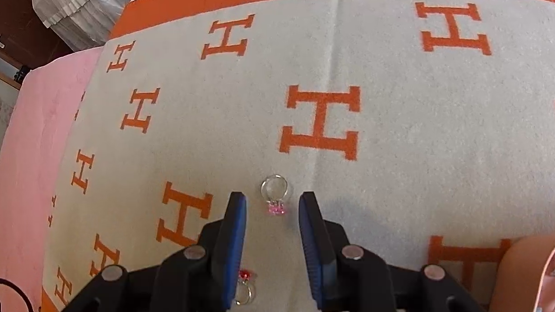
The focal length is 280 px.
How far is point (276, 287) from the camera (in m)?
0.130
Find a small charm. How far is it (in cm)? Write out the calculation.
Pixel: (274, 188)
Edges: (274, 174), (274, 215)
Apparent size = 215 - 174 = 41 px
Physical size: about 2.3 cm
Depth = focal length * physical size / apparent size = 280 * 2.3 / 41 = 15.7 cm
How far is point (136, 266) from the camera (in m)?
0.174
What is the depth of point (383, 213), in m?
0.123
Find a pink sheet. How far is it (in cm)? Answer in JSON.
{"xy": [49, 97], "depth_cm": 77.6}
